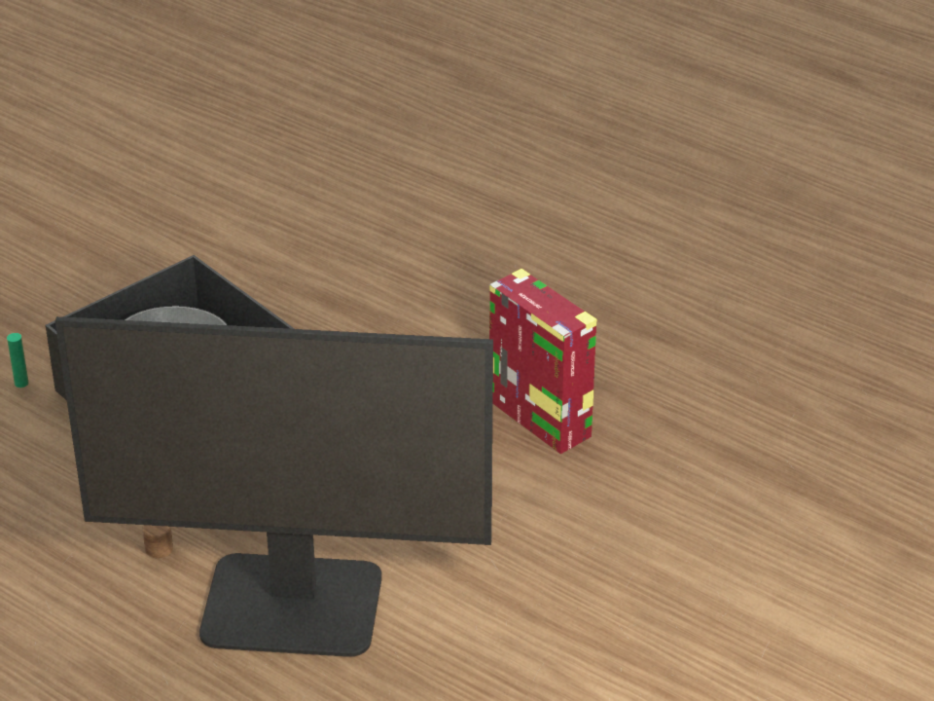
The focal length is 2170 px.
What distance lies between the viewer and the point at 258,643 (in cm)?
275.1

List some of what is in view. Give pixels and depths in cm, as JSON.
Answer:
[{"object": "monitor", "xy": [283, 458], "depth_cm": 265.5}, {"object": "box", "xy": [542, 359], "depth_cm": 299.1}]

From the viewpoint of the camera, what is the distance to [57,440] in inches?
121.24

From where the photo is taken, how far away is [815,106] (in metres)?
3.787

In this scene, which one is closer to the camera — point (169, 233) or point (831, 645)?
point (831, 645)

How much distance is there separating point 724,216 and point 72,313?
3.525ft

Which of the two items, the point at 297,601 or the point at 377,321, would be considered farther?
the point at 377,321

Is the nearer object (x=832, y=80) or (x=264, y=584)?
(x=264, y=584)

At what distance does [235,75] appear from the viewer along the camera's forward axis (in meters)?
3.873

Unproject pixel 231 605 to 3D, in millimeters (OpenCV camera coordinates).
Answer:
(-304, 328, 2805)

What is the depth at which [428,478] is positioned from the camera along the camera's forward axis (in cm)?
265.5

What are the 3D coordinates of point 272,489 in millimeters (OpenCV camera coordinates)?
(-240, 171, 2688)

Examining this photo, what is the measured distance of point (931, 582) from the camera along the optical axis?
2.850 metres

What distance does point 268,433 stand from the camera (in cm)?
263.3

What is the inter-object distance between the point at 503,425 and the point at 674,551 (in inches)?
13.56

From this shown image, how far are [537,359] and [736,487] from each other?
1.071ft

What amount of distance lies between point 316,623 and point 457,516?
247mm

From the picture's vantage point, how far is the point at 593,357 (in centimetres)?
299.4
